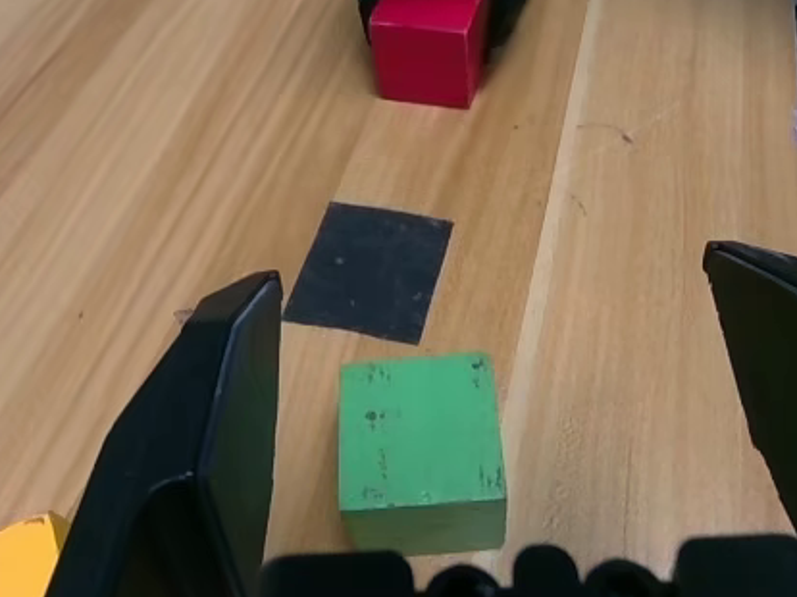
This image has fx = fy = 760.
1. How wide does the green block at 422,453 measure?
4.1 centimeters
2. distance camera the green block at 422,453
19.1 centimeters
